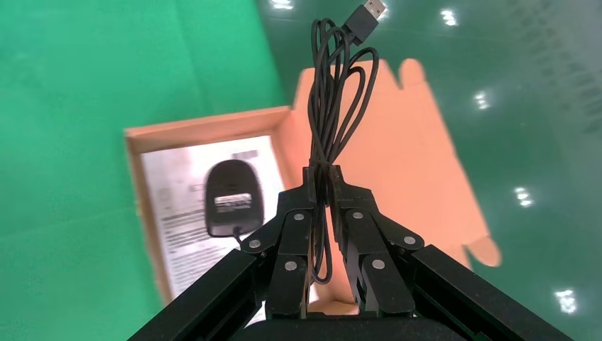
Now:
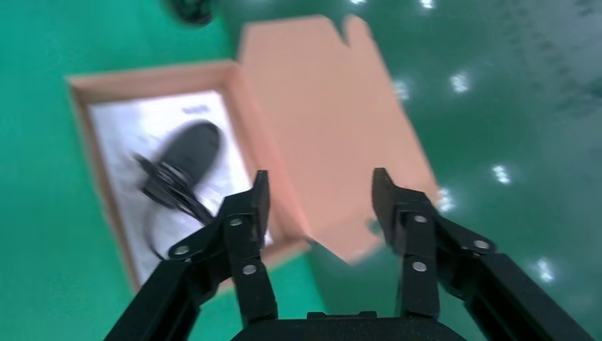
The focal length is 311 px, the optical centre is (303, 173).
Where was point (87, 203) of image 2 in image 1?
[136, 260]
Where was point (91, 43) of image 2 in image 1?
[145, 86]
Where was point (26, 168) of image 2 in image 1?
[78, 223]
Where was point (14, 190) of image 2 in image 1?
[66, 247]
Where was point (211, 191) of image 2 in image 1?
hidden
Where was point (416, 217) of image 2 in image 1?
on the gripper
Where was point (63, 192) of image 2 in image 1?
[113, 249]
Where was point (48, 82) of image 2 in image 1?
[103, 129]
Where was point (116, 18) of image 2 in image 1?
[170, 59]
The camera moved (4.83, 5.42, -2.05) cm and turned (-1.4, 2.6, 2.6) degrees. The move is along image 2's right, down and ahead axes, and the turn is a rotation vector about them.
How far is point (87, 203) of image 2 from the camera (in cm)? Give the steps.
Match in image 1: (136, 260)
Lens distortion: small
Corrected for the turn = (136, 260) rotated by (1.4, -2.6, -2.6) degrees = (123, 262)
Disparity in y = 262 - 203 = 59 px
Pixels from centre = 262 - 173 = 89 px
Depth = (focal length * move down - pixels from centre * move ahead) / disparity = (311 * 5.42 - 89 * (-2.05)) / 59 = (1685.62 - (-182.45)) / 59 = 1868.07 / 59 = 31.7 cm
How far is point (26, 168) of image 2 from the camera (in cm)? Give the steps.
Match in image 1: (78, 223)
Lens distortion: small
Corrected for the turn = (78, 223) rotated by (1.4, -2.6, -2.6) degrees = (59, 228)
Disparity in y = 228 - 168 = 60 px
Pixels from centre = 228 - 173 = 55 px
Depth = (focal length * move down - pixels from centre * move ahead) / disparity = (311 * 5.42 - 55 * (-2.05)) / 60 = (1685.62 - (-112.75)) / 60 = 1798.37 / 60 = 30.0 cm
